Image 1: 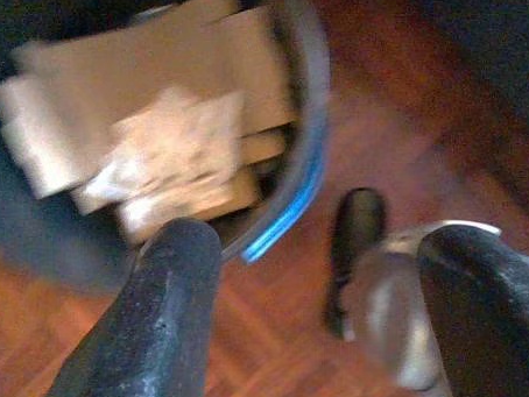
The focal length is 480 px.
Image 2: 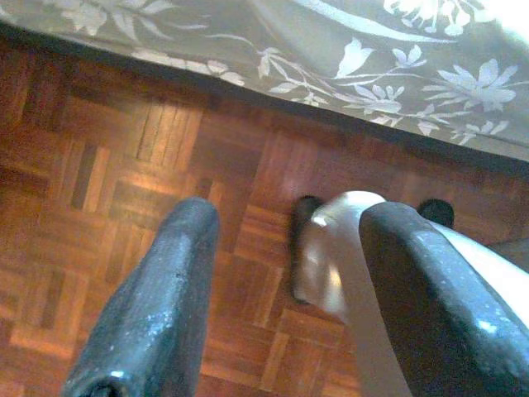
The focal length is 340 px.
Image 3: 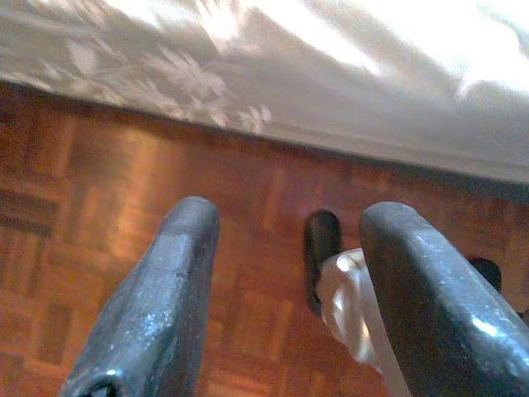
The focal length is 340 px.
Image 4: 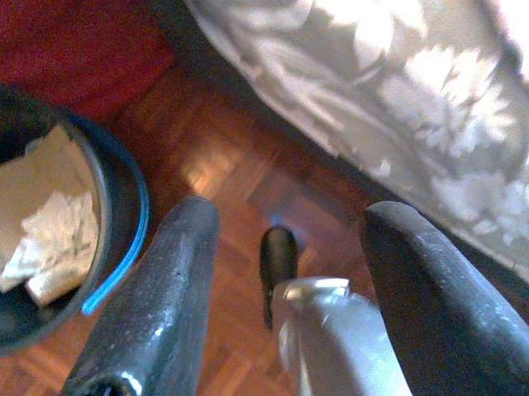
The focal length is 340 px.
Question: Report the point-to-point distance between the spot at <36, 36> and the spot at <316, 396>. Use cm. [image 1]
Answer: Best guess: 53.5 cm.

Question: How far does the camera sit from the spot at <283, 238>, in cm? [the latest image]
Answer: That's 63.5 cm.

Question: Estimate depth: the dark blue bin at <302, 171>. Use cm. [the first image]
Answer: Close to 32.3 cm.

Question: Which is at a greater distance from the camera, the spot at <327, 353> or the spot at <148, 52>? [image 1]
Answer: The spot at <327, 353>.

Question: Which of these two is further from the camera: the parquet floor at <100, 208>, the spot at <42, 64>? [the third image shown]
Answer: The parquet floor at <100, 208> is further.

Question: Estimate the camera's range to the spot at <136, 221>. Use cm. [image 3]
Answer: Roughly 67.4 cm.

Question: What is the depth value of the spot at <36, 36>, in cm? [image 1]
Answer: Close to 43.5 cm.

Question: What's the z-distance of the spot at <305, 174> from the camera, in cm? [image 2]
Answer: Roughly 64.5 cm from the viewpoint.

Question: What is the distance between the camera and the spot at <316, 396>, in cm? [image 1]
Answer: That's 62.8 cm.

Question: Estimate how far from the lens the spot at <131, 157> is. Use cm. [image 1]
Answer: Around 46.8 cm.

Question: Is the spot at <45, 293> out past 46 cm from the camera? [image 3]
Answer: yes

